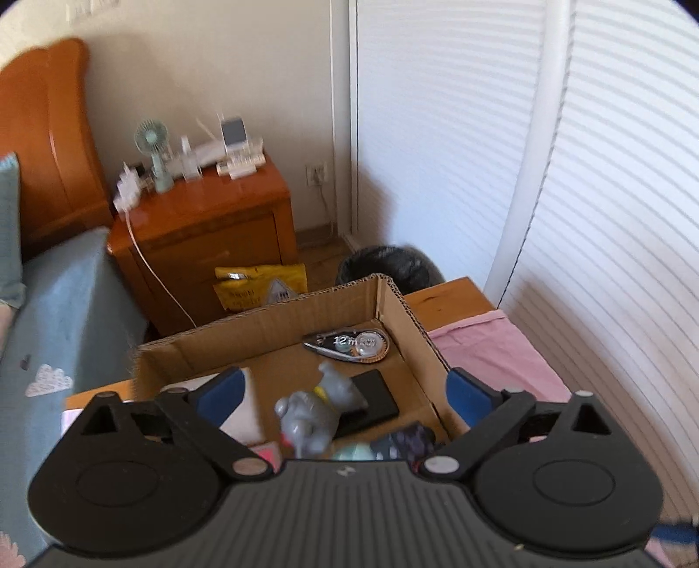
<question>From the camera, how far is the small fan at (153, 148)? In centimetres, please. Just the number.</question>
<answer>70</answer>
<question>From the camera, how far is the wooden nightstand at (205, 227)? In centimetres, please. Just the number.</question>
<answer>71</answer>
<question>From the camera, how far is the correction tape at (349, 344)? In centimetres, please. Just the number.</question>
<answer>31</answer>
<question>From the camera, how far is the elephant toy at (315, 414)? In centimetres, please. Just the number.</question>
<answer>22</answer>
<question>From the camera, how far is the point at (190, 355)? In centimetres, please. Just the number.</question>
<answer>28</answer>
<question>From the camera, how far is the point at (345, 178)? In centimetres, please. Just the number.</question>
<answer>120</answer>
